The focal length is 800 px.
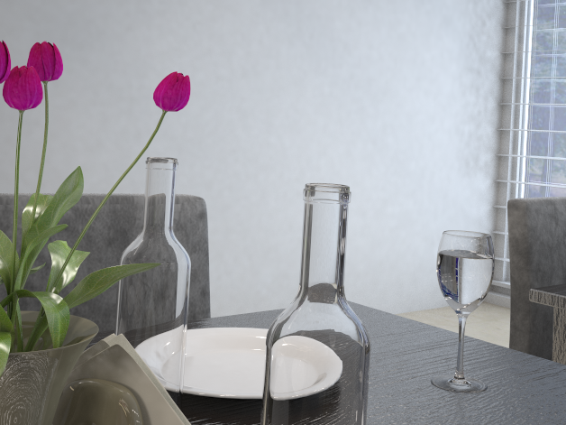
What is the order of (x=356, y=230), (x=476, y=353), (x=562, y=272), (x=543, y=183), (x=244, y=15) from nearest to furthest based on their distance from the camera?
(x=476, y=353), (x=562, y=272), (x=244, y=15), (x=356, y=230), (x=543, y=183)

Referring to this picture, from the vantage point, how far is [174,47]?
302 centimetres

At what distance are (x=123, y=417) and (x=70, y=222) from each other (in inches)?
23.5

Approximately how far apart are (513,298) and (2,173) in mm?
1868

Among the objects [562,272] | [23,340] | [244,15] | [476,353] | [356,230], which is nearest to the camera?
[23,340]

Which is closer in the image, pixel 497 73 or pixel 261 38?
pixel 261 38

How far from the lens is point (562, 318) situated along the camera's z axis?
124cm

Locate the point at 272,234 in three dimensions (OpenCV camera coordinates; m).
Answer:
(-0.04, 0.09, 3.42)

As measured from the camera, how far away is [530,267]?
1.41 metres

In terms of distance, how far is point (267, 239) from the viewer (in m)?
3.41

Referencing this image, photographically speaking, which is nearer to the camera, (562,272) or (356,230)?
(562,272)

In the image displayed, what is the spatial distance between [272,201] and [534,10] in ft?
6.33

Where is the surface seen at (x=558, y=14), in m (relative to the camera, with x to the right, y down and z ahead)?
(1.47, -1.04, 4.07)

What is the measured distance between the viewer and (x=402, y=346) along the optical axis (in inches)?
34.6

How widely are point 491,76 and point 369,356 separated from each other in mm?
4047

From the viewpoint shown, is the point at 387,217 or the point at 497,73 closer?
the point at 387,217

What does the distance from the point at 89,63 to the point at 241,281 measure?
1.09m

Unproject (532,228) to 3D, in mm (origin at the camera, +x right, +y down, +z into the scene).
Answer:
(444, 30, 1413)

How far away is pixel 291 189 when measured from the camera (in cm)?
346

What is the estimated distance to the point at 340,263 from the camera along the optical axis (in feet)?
1.29

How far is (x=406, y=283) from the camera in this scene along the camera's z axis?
3.97 metres

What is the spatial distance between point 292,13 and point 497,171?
1.63 m

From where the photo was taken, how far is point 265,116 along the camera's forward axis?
3325 millimetres
